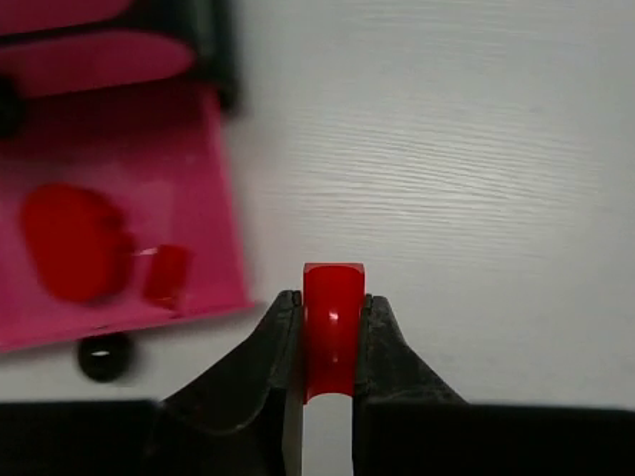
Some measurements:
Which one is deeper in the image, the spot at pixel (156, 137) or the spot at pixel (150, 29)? spot at pixel (156, 137)
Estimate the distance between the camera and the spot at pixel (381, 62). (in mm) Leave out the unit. 327
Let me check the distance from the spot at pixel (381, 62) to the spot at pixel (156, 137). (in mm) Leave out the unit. 137
